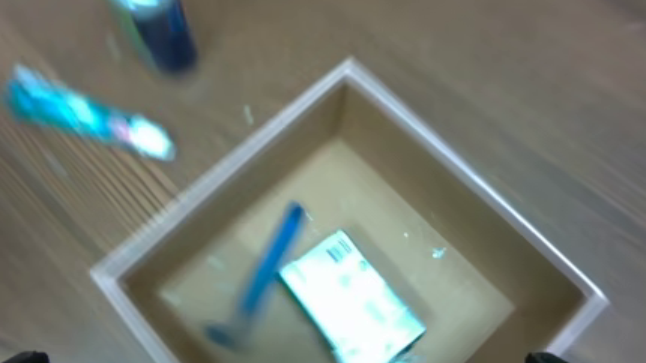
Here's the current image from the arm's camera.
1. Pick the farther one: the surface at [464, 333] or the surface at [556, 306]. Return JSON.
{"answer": "surface at [464, 333]"}
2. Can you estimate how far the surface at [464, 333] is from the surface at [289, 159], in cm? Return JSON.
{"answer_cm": 17.3}
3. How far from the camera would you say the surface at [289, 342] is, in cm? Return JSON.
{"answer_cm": 33.6}
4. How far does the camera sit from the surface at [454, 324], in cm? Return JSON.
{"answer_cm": 34.7}
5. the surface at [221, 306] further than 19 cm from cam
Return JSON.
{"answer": true}
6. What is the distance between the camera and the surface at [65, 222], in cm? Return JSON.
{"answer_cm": 35.9}
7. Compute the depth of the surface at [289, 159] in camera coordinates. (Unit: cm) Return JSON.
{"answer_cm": 33.7}
